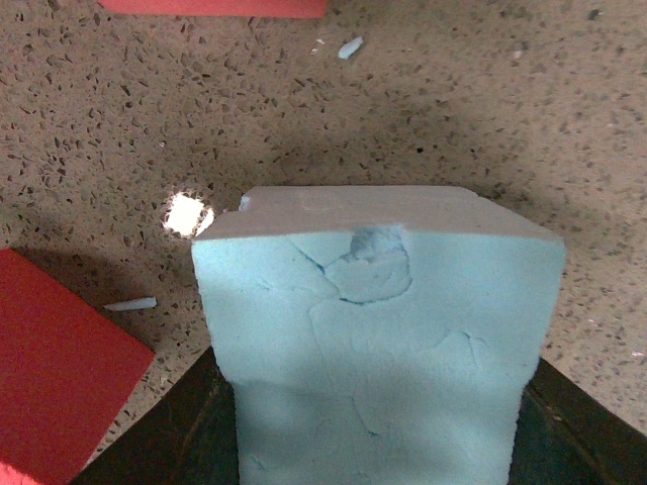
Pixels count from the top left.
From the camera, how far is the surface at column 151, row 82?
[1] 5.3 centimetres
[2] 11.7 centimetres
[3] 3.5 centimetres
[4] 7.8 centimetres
2
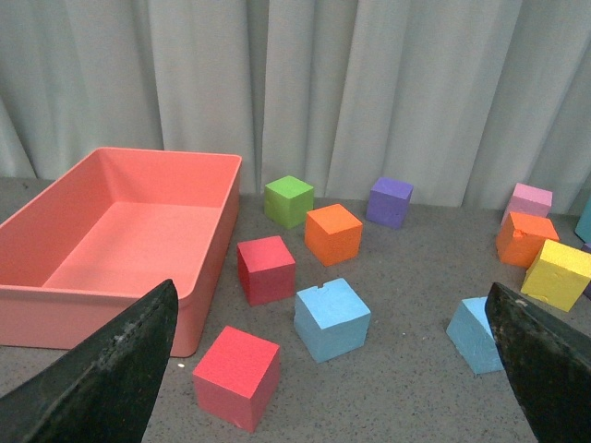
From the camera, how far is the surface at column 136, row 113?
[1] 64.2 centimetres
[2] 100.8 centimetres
1
